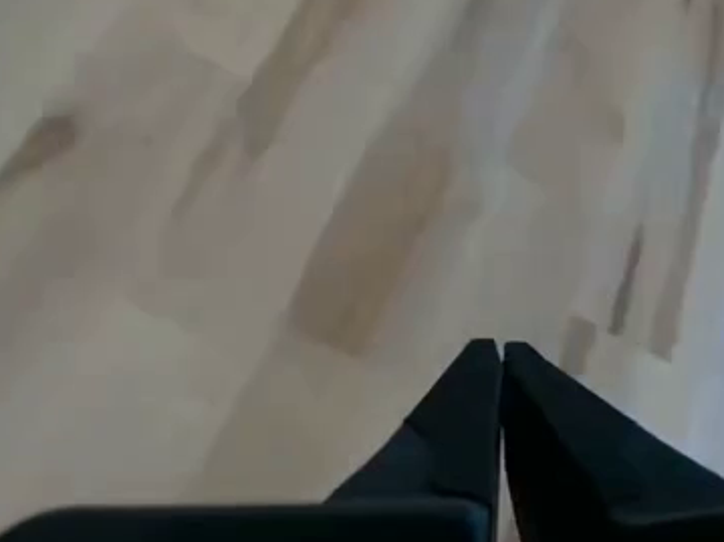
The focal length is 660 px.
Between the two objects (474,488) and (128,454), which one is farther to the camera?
(128,454)

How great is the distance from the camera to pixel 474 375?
0.09 meters

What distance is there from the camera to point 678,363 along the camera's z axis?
9.03 inches

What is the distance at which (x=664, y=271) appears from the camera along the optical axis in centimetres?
24.0

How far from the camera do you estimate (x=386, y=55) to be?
23.8 centimetres

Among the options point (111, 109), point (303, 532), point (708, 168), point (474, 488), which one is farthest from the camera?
point (708, 168)

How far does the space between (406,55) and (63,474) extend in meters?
0.17

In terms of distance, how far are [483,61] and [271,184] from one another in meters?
0.10

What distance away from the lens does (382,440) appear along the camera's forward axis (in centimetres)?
19.8

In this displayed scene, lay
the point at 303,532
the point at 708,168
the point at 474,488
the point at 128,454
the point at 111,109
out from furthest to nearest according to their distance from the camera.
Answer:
1. the point at 708,168
2. the point at 111,109
3. the point at 128,454
4. the point at 474,488
5. the point at 303,532

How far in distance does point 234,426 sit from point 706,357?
0.17 meters

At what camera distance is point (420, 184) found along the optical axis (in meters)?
0.23

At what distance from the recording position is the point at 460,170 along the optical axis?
0.23m

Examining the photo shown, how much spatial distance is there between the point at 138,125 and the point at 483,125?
11.8cm

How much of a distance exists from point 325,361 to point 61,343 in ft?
0.23

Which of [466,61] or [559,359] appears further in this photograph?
[466,61]

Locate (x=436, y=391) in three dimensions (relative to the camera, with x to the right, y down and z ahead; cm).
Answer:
(1.0, 1.6, 8.4)

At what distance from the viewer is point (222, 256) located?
20.3 centimetres

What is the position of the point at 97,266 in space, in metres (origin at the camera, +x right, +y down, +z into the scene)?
(-0.074, -0.001, 0.194)

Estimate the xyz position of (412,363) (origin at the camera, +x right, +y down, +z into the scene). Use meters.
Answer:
(0.017, 0.029, 0.206)

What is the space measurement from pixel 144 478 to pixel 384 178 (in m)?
0.12

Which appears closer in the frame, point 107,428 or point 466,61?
point 107,428

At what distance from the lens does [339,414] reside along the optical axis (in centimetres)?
19.7
